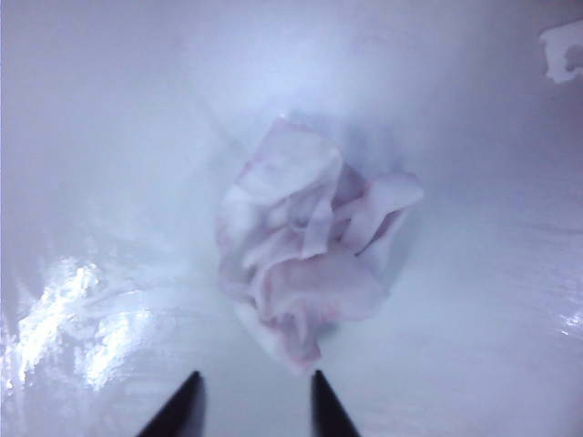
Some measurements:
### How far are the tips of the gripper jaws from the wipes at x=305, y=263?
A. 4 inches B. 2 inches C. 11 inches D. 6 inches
A

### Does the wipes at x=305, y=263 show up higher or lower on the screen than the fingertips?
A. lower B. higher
B

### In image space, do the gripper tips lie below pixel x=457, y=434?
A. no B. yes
A

